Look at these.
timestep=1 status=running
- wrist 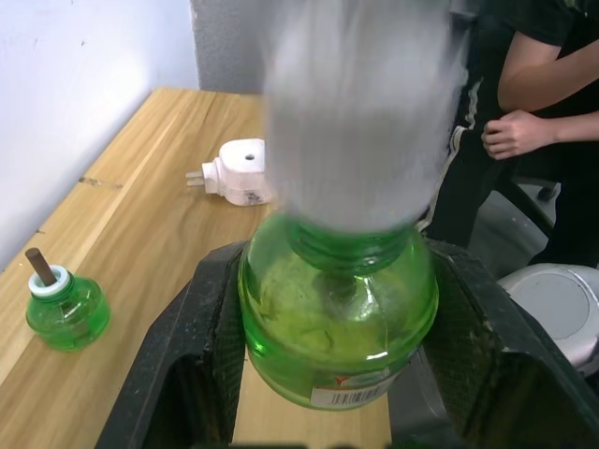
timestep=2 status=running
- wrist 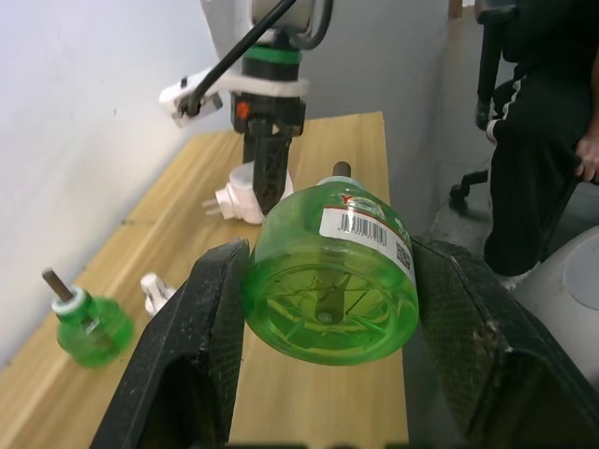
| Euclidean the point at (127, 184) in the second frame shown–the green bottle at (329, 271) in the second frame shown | 443 mm |
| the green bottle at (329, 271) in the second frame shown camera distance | 82 mm |
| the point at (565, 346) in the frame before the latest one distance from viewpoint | 262 mm |
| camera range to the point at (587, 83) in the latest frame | 848 mm |
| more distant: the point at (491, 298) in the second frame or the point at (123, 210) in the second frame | the point at (123, 210) in the second frame |
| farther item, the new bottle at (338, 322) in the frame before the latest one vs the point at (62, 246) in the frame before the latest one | the point at (62, 246) in the frame before the latest one |
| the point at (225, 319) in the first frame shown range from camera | 66 mm |
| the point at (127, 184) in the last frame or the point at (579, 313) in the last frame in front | the point at (579, 313) in the last frame |
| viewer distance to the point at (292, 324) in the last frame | 93 mm |
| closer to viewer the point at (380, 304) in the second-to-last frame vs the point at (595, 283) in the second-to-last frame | the point at (380, 304) in the second-to-last frame |
